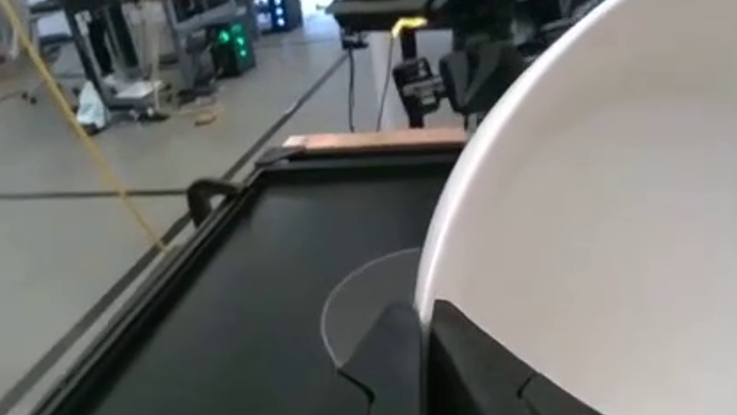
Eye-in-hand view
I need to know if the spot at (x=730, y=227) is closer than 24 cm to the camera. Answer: yep
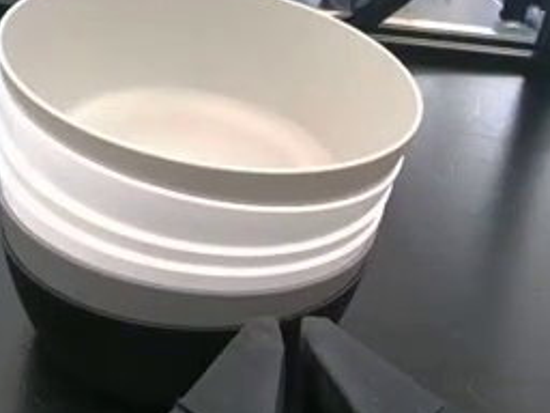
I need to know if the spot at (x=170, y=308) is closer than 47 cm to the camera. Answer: yep
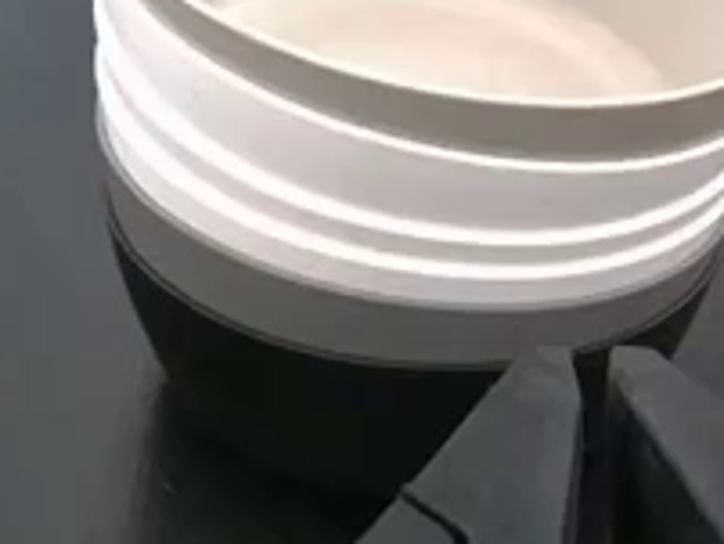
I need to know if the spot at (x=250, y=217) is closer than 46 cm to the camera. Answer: yep
